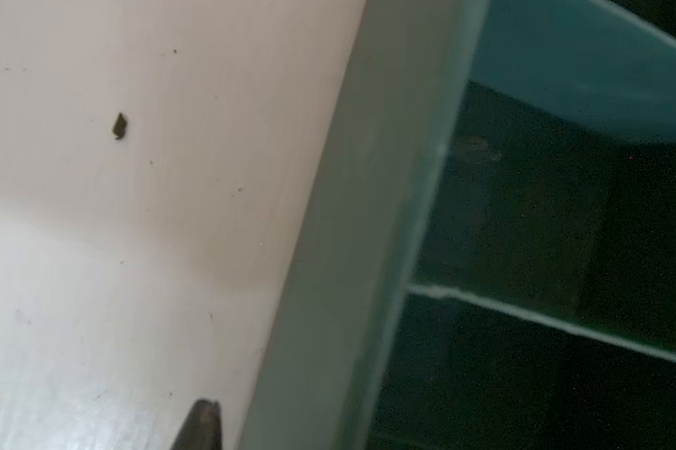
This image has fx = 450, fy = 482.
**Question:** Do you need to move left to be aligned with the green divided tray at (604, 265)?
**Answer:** no

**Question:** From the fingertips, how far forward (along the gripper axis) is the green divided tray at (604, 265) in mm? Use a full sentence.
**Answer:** Projected onto the approach axis, the distance from the fingertips to the green divided tray at (604, 265) comes to 66 mm.

